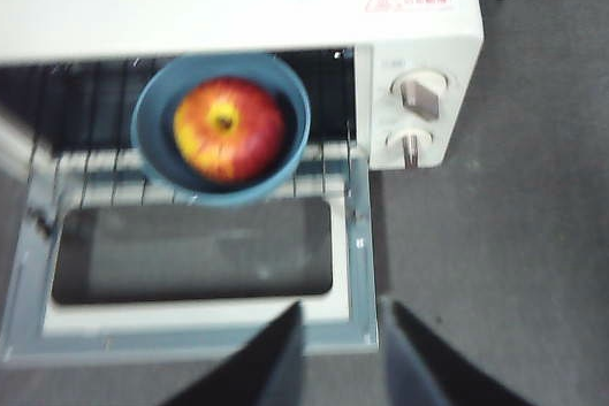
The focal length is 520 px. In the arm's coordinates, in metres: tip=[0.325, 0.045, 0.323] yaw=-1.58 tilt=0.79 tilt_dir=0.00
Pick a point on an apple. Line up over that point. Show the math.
Apple: pixel (230, 129)
Where the gripper would land: (346, 402)
Offset right in the picture ~ -0.078 m
Offset up in the picture ~ 0.160 m
Picture right, in the arm's axes = (cos(yaw), sin(yaw)) = (cos(-1.58), sin(-1.58)) = (-0.009, -1.000)
Picture up, in the arm's axes = (-sin(yaw), cos(yaw)) = (1.000, -0.009)
Move = offset right * picture right + offset up * picture up = -0.078 * (-0.009, -1.000) + 0.160 * (1.000, -0.009) = (0.161, 0.077) m
Goal = tip + move = (0.325, 0.045) + (0.161, 0.077) = (0.486, 0.122) m
Distance to move = sqrt(0.161**2 + 0.077**2) = 0.178 m
Lined up already (within 0.02 m)? 0.178 >= 0.02, so no
